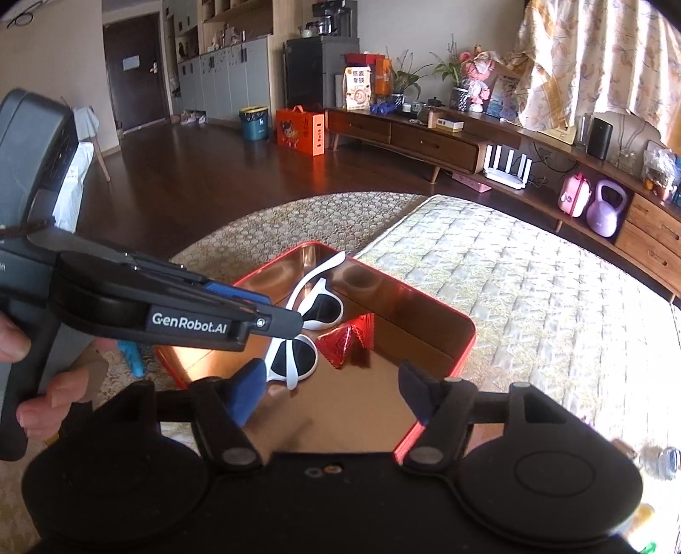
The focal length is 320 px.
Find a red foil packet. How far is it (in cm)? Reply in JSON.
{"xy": [351, 341], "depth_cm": 26.5}
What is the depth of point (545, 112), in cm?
117.4
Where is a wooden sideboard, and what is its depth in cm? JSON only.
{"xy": [391, 133], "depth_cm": 173.5}
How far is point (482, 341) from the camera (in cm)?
28.9
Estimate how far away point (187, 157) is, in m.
2.349
